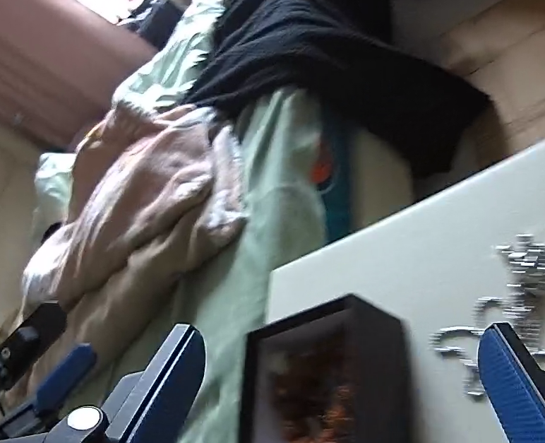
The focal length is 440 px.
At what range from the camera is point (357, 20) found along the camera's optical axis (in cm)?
93.8

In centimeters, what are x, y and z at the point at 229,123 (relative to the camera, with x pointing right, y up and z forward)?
(-7.3, 16.0, 70.1)

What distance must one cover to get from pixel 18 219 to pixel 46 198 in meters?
1.122

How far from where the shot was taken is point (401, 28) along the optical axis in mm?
1313

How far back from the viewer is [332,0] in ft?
2.993

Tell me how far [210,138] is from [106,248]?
0.229 meters

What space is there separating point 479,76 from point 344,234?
24.86 inches

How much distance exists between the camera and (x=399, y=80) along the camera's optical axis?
0.762 meters

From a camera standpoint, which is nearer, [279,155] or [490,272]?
[490,272]

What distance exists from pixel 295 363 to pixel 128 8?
2415 mm

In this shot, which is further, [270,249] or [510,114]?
[510,114]

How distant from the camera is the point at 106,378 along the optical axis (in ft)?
2.141

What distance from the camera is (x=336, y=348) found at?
277mm

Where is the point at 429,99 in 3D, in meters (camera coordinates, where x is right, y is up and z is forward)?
(0.305, 0.243, 0.796)

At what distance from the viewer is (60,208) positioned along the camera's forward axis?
1.144 meters

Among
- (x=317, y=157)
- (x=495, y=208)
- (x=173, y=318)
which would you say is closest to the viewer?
(x=495, y=208)

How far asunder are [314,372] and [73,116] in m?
2.145

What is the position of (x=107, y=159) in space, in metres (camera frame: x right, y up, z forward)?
(-0.305, 0.111, 0.755)

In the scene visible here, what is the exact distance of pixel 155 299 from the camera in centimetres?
57.5

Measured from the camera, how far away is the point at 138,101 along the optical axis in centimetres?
72.8

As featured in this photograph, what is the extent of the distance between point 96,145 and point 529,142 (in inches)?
33.16

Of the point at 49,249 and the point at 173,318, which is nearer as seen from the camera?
the point at 173,318

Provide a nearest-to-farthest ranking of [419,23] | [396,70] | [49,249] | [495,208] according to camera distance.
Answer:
[495,208]
[396,70]
[49,249]
[419,23]
